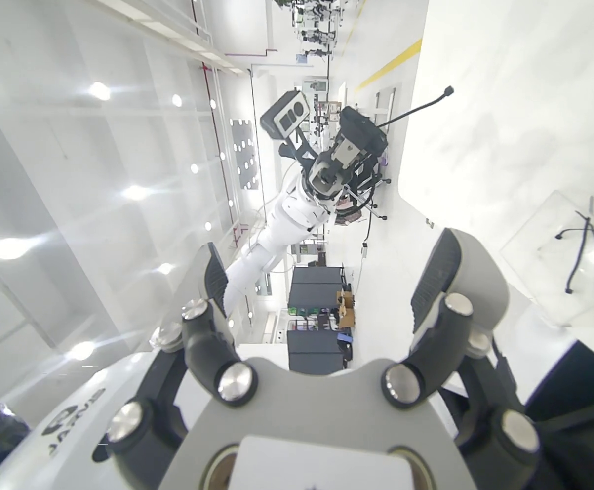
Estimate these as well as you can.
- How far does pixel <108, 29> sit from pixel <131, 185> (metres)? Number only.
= 2.89
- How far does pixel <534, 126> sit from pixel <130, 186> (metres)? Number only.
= 5.80
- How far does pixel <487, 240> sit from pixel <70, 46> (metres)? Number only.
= 6.22
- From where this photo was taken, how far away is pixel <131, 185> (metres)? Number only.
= 4.71
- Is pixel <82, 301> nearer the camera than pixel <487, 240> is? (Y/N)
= N
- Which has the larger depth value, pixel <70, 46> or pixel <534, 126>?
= pixel <70, 46>
